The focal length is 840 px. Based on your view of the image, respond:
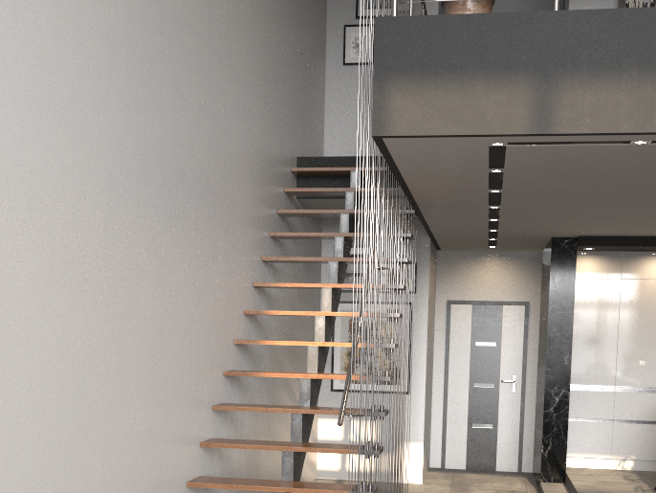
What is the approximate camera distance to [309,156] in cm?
869

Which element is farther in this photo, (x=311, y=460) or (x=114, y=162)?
(x=311, y=460)

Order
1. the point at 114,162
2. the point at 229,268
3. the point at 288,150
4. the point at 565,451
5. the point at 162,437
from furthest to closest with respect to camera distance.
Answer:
the point at 565,451, the point at 288,150, the point at 229,268, the point at 162,437, the point at 114,162

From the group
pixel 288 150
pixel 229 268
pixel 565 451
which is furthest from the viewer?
pixel 565 451

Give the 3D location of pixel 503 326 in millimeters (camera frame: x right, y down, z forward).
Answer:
(2101, 947, 9996)

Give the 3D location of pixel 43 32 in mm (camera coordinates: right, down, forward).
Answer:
(-1149, -844, 3660)

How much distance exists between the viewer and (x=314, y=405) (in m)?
5.84

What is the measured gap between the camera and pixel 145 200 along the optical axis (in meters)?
4.62

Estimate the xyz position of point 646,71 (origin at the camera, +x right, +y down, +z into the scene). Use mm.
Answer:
(1581, -850, 4364)

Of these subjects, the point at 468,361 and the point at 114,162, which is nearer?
the point at 114,162

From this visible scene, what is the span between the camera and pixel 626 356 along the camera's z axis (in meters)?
8.70

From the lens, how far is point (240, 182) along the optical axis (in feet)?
20.8

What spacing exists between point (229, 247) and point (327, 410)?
4.60 ft

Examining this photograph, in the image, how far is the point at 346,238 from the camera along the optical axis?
7146 millimetres

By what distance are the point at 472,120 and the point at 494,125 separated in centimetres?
12

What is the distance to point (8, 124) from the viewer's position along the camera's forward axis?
3357mm

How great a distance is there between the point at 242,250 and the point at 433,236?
10.2 ft

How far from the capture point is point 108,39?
426 cm

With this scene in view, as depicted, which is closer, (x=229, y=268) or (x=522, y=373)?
(x=229, y=268)

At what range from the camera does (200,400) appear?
537cm

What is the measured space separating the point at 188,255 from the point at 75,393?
163 centimetres

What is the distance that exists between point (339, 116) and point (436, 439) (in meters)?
3.93

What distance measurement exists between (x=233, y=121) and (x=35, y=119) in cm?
272
